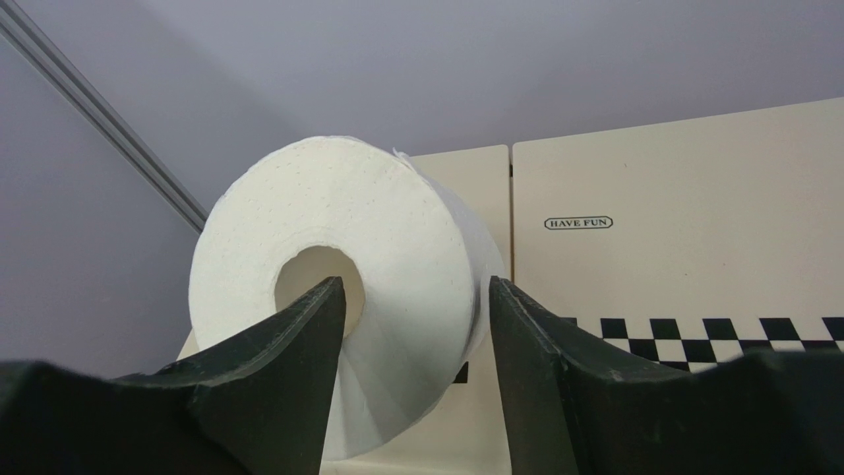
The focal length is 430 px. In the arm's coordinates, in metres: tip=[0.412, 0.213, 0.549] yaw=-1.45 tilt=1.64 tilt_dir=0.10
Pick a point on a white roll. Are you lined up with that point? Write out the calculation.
White roll: pixel (332, 210)
Spot straight below the gripper: (414, 284)
Offset right in the picture ≈ -0.019 m
Offset up in the picture ≈ 0.010 m
Picture right, in the arm's axes = (cos(yaw), sin(yaw)) = (cos(-1.45), sin(-1.45)) = (0.121, -0.993)
Picture up, in the arm's axes = (-sin(yaw), cos(yaw)) = (0.993, 0.121)
Move = offset right · picture right + offset up · picture up = -0.019 · (0.121, -0.993) + 0.010 · (0.993, 0.121) = (0.008, 0.020) m
Goal = tip + move = (0.412, 0.213) + (0.008, 0.020) = (0.420, 0.233) m
Length of the move = √(0.008² + 0.020²) = 0.022 m
Lined up (within 0.02 m)? 0.022 ≥ 0.02, so no
